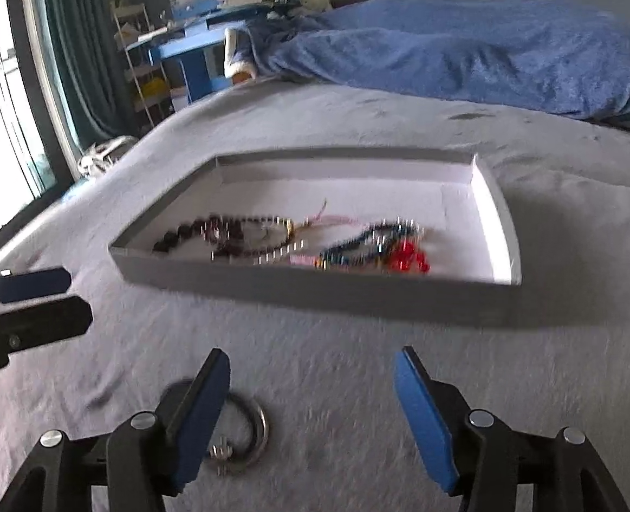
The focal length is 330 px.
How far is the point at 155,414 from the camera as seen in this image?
0.072 metres

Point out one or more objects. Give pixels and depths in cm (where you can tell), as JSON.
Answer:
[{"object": "silver ring bangle", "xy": [254, 433]}, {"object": "shallow grey tray", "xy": [498, 200], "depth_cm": 22.2}, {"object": "blue bead bracelet", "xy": [368, 238]}]

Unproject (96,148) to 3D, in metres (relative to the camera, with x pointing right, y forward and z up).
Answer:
(-1.228, 1.529, 0.627)

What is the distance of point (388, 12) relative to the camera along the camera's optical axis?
2.996 ft

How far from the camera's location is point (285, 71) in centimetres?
91.8

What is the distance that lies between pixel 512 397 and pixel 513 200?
223 mm

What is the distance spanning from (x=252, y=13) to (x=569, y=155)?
4.265ft

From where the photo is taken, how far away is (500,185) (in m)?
0.316

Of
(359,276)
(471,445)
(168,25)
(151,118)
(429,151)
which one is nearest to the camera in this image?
(471,445)

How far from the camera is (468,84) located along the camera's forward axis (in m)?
0.737

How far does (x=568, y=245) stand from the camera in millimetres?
224

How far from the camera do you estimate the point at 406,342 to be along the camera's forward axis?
0.176 metres

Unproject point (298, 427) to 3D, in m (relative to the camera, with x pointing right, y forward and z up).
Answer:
(-0.008, 0.143, -0.081)

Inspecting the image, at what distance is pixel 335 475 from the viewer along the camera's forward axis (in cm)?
12.1

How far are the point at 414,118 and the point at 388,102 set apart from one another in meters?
0.176

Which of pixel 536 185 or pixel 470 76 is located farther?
pixel 470 76

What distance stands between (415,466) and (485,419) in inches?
2.76

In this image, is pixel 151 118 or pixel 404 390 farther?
pixel 151 118
